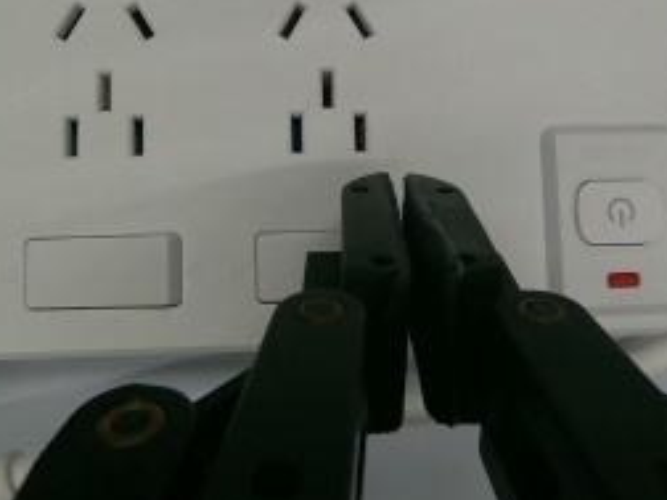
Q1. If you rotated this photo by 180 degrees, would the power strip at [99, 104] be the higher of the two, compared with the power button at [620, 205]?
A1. no

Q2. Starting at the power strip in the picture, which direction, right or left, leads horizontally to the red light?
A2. right

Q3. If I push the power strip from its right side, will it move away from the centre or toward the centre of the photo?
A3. away from the centre

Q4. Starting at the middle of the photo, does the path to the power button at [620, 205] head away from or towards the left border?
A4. away from

